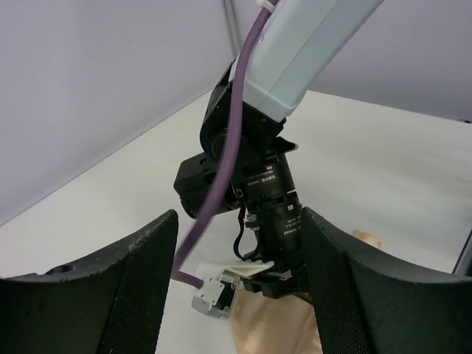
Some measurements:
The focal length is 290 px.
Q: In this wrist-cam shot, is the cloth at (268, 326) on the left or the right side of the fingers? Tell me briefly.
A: Hmm, right.
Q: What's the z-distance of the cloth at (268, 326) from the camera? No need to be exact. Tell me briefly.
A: That's 35 cm.
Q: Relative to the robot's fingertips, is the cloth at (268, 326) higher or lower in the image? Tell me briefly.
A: The cloth at (268, 326) is lower in the image.
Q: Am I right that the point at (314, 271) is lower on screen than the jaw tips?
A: Yes.
